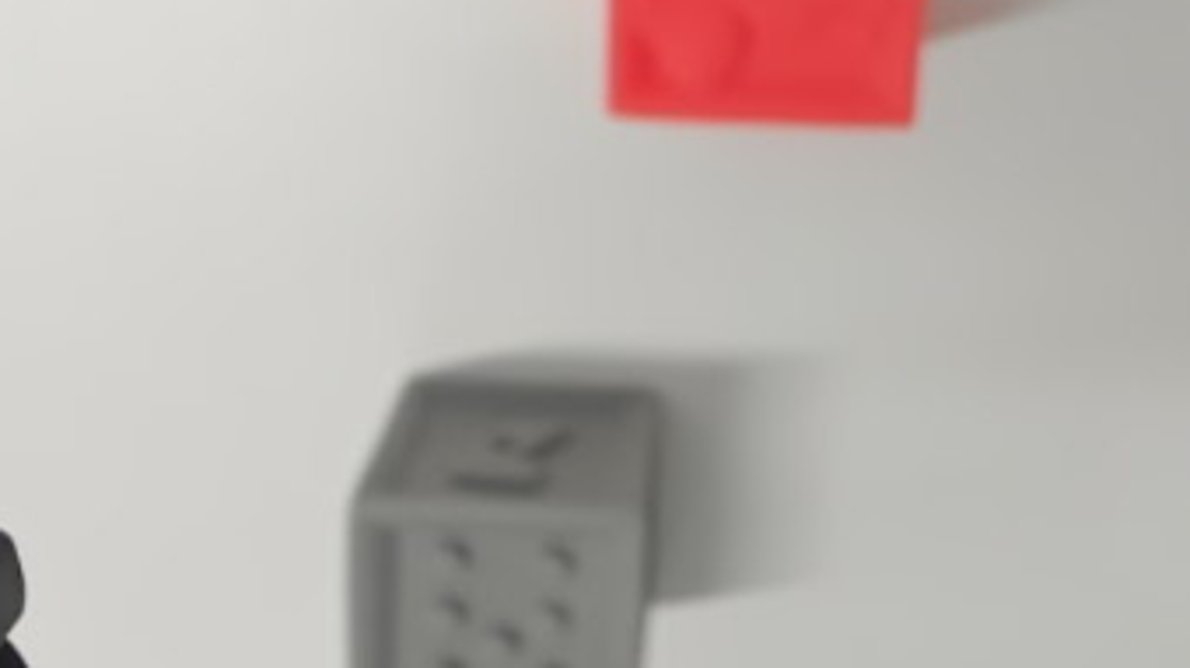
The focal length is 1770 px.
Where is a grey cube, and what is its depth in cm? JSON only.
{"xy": [502, 515], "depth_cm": 32.9}
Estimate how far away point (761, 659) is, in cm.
39.7
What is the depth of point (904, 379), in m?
0.377
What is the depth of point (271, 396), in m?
0.380
